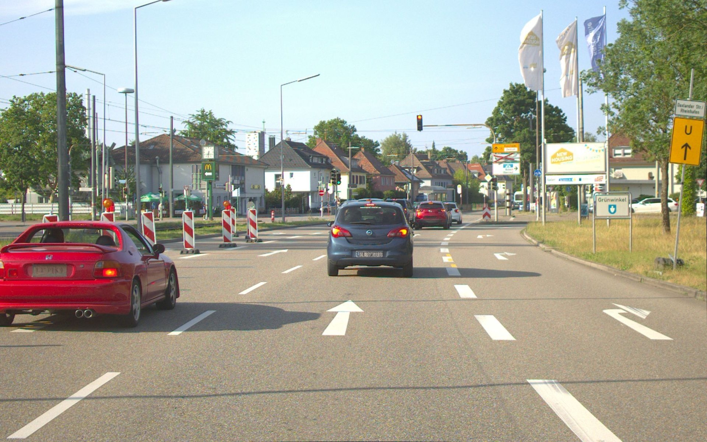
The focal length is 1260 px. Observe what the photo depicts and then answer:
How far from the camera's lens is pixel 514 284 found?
23.0 m

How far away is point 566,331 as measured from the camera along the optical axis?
48.3 ft

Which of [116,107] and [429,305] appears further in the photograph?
[116,107]

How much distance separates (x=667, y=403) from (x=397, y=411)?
2069 mm

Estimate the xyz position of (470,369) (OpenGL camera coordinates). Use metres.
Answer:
(1.07, -1.37, -11.36)

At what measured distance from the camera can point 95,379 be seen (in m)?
10.6

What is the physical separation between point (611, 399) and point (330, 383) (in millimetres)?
2283

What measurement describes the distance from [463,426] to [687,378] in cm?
321

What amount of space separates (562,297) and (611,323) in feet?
13.7

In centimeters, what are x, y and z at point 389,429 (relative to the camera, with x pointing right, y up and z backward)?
(25, -140, -836)

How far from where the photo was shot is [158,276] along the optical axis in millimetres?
15242

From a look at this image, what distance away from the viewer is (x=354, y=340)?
13.6 meters

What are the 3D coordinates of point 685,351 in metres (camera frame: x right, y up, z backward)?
(3.45, -1.38, -13.02)

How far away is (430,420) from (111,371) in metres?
3.47

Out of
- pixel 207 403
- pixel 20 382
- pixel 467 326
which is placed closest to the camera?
pixel 207 403

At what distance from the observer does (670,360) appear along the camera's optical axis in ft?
39.6

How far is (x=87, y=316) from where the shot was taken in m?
13.3

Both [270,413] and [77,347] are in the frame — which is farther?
[77,347]

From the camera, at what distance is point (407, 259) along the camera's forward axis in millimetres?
23787

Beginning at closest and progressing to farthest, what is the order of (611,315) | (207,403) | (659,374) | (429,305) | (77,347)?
(207,403)
(659,374)
(77,347)
(611,315)
(429,305)

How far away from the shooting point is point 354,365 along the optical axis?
11.6 m

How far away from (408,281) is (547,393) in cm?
1354

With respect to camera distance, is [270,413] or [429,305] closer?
[270,413]
